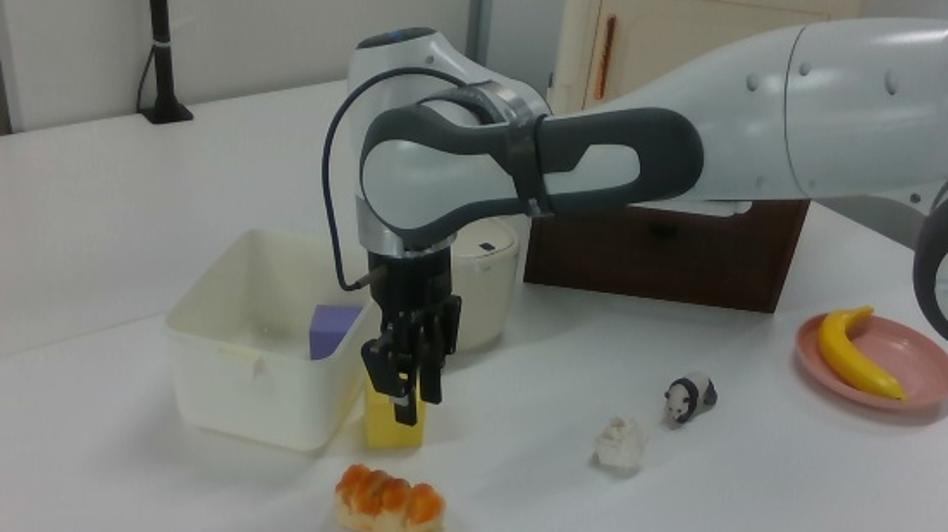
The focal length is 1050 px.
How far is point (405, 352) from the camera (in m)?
0.95
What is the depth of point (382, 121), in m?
0.76
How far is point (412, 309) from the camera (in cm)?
92.2
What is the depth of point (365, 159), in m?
0.76
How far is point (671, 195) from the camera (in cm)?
67.8
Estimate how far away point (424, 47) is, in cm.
82.3
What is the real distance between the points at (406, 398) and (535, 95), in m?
0.31
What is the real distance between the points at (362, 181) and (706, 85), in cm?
25.3
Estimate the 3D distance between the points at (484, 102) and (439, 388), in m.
0.33
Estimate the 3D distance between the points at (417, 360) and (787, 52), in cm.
43.9
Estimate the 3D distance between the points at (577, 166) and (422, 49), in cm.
20.8
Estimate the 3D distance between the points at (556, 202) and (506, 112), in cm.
11.9
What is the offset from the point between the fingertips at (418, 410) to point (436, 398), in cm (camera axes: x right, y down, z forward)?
1.6, -1.1, 1.0
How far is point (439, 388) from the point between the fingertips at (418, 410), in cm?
2.9
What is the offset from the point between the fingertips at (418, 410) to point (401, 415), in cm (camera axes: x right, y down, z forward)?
-1.5, 0.2, -2.9
